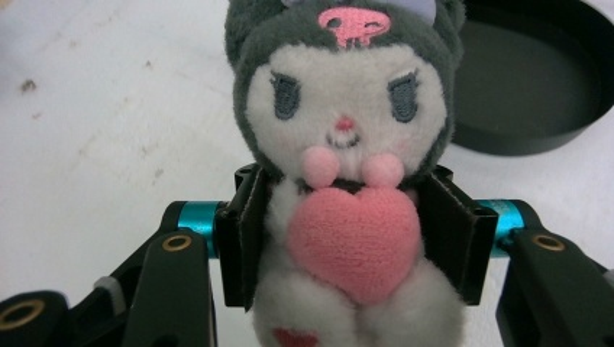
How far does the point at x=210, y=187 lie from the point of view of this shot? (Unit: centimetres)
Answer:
27.3 cm.
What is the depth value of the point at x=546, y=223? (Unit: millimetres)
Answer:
217 mm.
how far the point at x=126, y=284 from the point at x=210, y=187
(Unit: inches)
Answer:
8.3 in.
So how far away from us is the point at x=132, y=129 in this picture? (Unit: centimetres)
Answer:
31.4 cm.
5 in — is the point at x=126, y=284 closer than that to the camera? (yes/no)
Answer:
Yes.
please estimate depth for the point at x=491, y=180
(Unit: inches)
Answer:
9.3 in.
